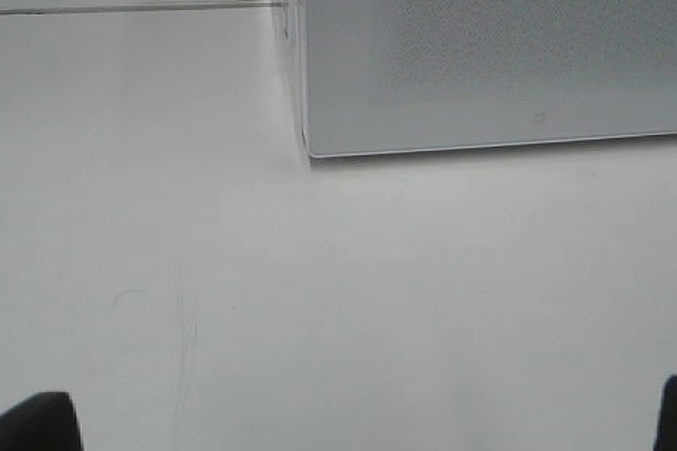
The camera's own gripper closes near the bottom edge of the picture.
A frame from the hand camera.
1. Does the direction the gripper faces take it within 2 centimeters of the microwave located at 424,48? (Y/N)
N
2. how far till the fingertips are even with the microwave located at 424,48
The microwave located at 424,48 is 377 millimeters ahead.
